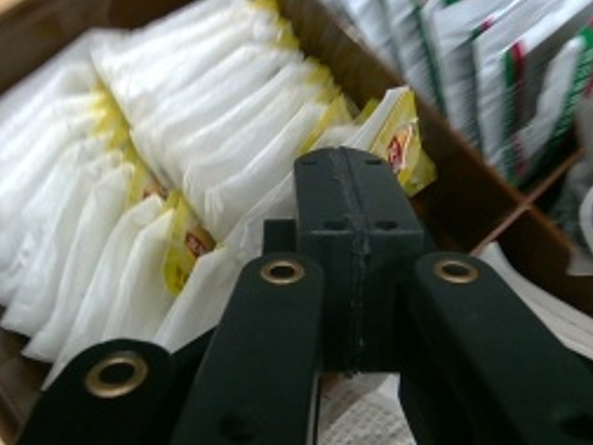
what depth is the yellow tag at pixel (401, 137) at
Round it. About 15cm
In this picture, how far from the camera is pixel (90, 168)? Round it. About 15cm
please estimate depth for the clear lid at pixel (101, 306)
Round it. Clear lid not found
